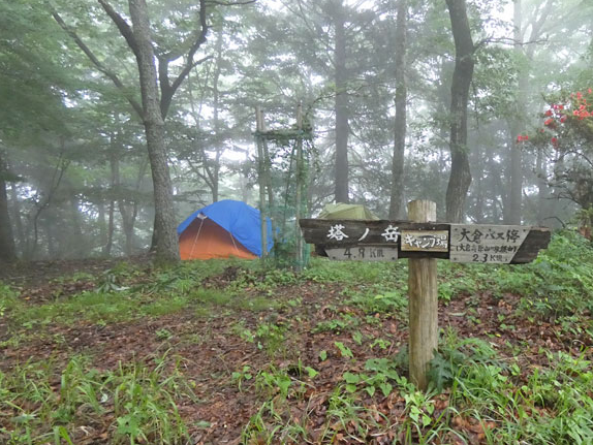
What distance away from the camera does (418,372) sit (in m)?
2.38

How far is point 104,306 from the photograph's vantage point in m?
4.77

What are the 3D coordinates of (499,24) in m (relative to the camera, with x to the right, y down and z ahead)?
(5.34, -5.22, 8.60)

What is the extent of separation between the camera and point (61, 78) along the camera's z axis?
25.6 feet

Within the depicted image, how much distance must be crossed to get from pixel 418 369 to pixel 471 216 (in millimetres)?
18685

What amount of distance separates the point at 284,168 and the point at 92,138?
10.2 meters

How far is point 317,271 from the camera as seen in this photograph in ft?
20.5

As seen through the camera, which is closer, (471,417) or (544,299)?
(471,417)

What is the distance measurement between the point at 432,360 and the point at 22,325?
15.8ft

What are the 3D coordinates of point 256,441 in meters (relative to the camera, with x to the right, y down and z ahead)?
(-0.24, 1.33, 2.02)

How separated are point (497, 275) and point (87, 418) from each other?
5150mm

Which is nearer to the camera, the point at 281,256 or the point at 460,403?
the point at 460,403

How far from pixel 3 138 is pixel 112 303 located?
33.3 ft

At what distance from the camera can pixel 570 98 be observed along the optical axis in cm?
699

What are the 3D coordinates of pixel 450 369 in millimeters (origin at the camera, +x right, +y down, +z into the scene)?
(1096, 1041, 2340)

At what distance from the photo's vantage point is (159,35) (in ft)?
33.5

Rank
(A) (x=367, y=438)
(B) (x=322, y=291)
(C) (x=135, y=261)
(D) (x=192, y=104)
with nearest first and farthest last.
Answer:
1. (A) (x=367, y=438)
2. (B) (x=322, y=291)
3. (C) (x=135, y=261)
4. (D) (x=192, y=104)

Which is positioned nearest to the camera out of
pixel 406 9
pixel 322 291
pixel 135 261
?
pixel 322 291

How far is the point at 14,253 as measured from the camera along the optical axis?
8.55 metres

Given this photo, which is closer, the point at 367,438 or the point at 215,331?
the point at 367,438

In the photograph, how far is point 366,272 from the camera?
5.96 metres

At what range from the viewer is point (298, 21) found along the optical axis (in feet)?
55.3

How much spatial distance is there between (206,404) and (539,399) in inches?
93.1
